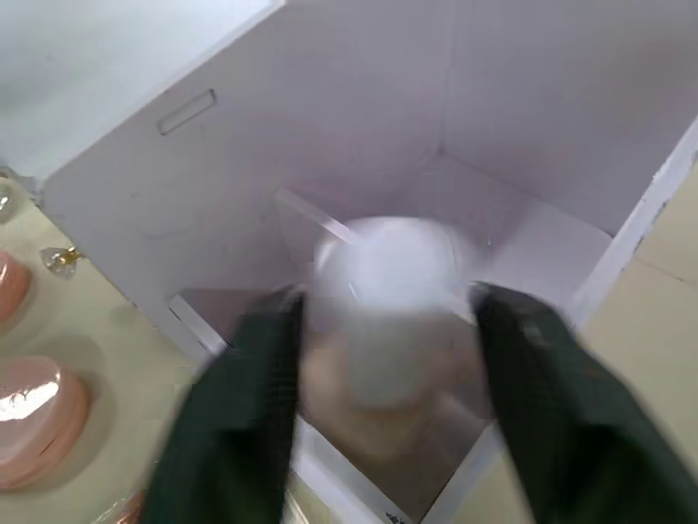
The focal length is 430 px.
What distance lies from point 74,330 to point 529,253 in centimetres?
23.0

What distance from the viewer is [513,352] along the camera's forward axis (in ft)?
0.241

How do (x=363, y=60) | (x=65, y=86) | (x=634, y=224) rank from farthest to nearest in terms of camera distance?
(x=363, y=60)
(x=65, y=86)
(x=634, y=224)

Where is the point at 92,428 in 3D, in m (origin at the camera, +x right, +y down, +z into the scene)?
(-0.115, 0.075, 0.186)

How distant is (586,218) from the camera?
0.208m

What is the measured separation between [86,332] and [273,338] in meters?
0.191

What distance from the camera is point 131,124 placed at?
0.349 feet

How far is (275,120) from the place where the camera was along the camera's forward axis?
0.138 metres

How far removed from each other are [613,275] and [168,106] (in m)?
0.114

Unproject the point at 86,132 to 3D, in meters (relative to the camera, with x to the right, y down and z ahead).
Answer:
(-0.070, -0.033, 0.111)

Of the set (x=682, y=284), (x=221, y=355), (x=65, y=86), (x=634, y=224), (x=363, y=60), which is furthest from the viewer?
(x=682, y=284)

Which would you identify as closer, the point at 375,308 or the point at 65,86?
the point at 375,308

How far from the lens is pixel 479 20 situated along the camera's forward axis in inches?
7.10

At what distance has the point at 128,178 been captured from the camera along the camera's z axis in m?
0.112

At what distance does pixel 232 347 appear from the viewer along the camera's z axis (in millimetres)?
68

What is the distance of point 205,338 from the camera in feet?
0.434

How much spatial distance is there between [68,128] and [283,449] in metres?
0.104

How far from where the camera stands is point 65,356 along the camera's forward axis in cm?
20.8

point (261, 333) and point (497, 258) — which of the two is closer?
point (261, 333)

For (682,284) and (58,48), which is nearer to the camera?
(58,48)

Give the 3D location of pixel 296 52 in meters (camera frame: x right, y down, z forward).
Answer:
(-0.017, -0.063, 0.131)

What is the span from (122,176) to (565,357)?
0.109 meters

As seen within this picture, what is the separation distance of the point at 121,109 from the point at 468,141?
0.547 feet
